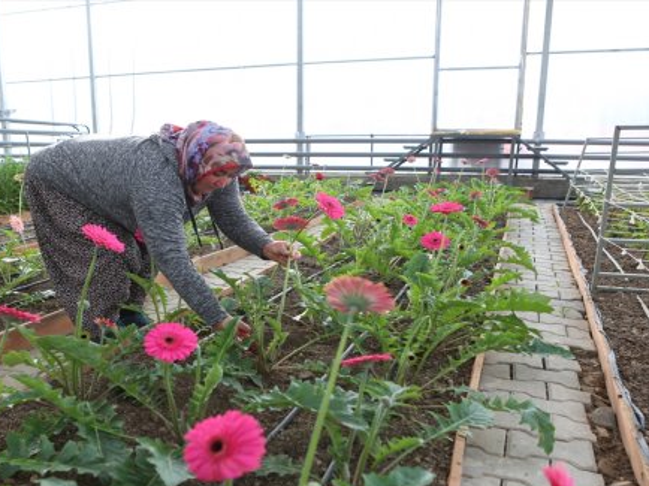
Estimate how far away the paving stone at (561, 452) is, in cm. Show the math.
Opposite edges: (507, 443), (594, 457)
Physical size ≈ 27.8 cm
Apparent size = sqrt((594 - 507)^2 + (457 - 443)^2) = 88 px
Focal length ≈ 610 px
Distance = focal length * physical size / apparent size = 610 * 27.8 / 88 = 192.7 cm
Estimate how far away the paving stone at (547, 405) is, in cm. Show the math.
Opposite edges: (485, 391), (586, 414)
Physical size ≈ 37.8 cm
Apparent size = sqrt((586 - 485)^2 + (414 - 391)^2) = 104 px
Distance = focal length * physical size / apparent size = 610 * 37.8 / 104 = 221.7 cm
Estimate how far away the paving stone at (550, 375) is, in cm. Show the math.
Opposite edges: (513, 372), (578, 380)
Physical size ≈ 26.9 cm
Apparent size = sqrt((578 - 513)^2 + (380 - 372)^2) = 65 px
Distance = focal length * physical size / apparent size = 610 * 26.9 / 65 = 252.4 cm
